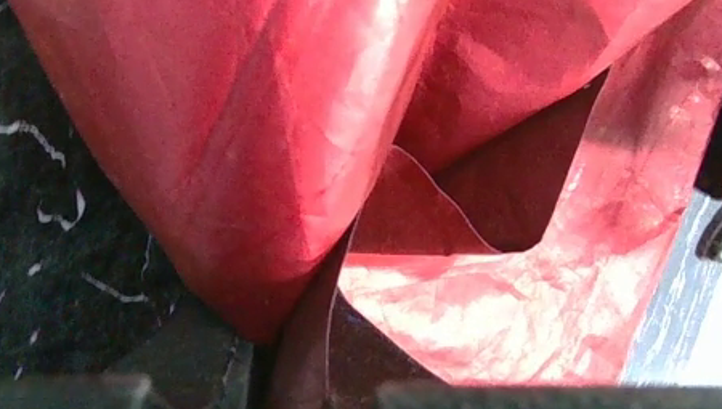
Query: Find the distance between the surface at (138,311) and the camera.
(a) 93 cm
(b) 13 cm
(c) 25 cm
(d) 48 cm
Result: (b) 13 cm
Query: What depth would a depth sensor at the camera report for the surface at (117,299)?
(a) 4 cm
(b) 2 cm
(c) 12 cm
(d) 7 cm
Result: (c) 12 cm
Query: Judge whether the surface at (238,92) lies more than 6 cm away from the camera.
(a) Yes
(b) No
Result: (a) Yes
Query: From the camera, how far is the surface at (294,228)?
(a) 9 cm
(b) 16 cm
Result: (a) 9 cm
